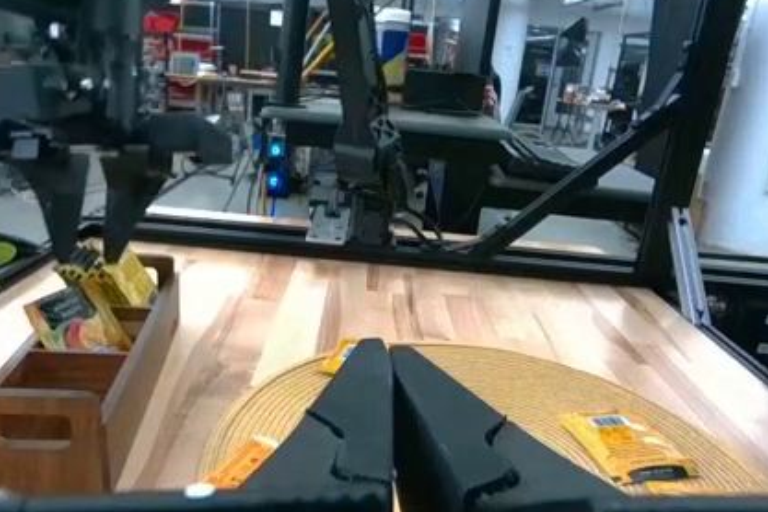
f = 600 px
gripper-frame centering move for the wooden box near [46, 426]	0.17 m to the left, 0.14 m down
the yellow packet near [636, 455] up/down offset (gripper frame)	0.15 m down
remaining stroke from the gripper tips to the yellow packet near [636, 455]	0.16 m
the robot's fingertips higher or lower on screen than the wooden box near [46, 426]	higher
